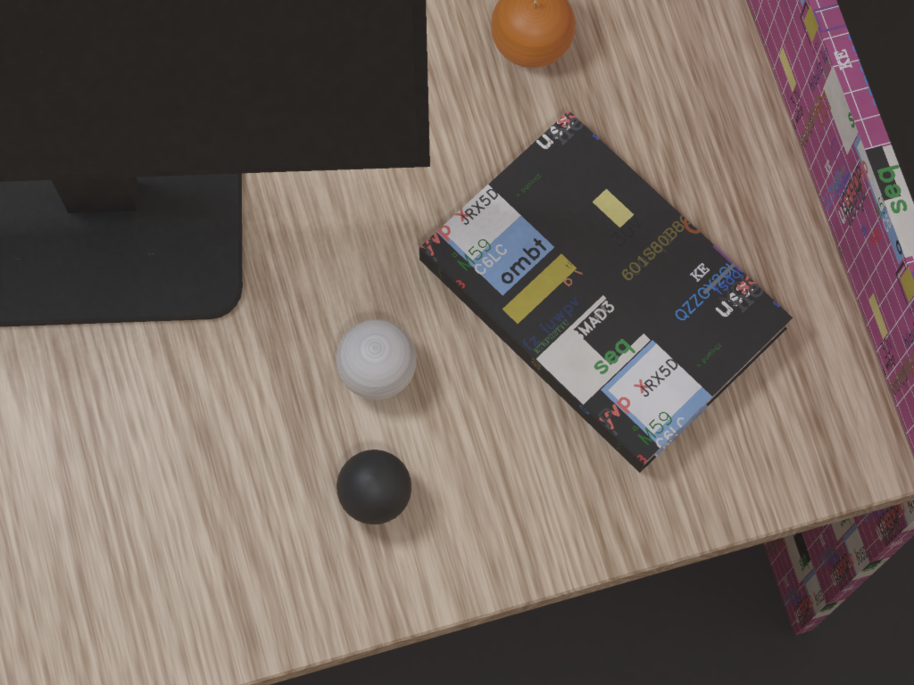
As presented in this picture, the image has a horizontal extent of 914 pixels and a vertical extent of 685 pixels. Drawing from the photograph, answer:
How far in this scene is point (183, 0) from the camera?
124.9 cm

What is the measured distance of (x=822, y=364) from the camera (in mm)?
1589

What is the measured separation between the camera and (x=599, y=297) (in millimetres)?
1574

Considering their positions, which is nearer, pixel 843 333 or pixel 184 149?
pixel 184 149

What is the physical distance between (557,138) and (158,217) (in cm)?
32.4

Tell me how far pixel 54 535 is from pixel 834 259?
2.123 feet

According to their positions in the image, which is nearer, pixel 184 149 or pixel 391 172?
pixel 184 149

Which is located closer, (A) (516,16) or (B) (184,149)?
(B) (184,149)

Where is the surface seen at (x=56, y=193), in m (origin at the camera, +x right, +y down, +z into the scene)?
(-0.320, -0.119, 1.619)

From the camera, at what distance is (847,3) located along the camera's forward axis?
7.873 feet

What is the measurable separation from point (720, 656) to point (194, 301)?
842 mm

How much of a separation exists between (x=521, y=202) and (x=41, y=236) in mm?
382

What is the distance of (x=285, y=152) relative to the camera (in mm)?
1485

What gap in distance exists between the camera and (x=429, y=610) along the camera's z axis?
153.1 cm

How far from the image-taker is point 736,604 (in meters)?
2.187

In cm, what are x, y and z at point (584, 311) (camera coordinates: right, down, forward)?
(9.9, -2.4, 157.1)

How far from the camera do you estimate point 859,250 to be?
156.6cm
